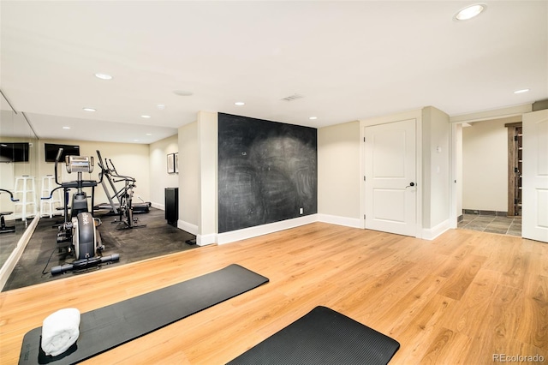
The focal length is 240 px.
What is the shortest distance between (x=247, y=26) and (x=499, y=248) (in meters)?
4.65

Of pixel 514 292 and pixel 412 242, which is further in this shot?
pixel 412 242

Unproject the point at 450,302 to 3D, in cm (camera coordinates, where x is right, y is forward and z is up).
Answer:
(164, 222, -111)

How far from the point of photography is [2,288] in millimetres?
2582

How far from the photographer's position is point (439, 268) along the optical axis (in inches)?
117

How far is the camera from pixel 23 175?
165 inches

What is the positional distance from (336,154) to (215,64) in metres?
3.82

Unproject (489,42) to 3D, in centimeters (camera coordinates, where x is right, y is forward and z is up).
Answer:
(183, 204, 119)

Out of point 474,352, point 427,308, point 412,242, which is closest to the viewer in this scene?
point 474,352

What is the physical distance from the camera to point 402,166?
14.8ft

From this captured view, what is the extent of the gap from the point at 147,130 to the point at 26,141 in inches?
91.4

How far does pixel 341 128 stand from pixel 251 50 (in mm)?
3773

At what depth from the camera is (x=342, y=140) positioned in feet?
17.8

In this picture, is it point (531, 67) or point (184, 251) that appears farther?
point (184, 251)

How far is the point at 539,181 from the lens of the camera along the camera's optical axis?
150 inches

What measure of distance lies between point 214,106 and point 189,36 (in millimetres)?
1982

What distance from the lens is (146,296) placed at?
2.38m

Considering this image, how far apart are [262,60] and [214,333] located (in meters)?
2.38

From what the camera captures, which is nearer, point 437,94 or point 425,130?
point 437,94

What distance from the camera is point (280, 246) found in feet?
13.1

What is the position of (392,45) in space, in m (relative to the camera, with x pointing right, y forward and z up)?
(1.02, 2.07, 1.18)

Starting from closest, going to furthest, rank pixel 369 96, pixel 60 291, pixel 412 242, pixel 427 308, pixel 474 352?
pixel 474 352 < pixel 427 308 < pixel 60 291 < pixel 369 96 < pixel 412 242

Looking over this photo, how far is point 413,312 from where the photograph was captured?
2.08 meters
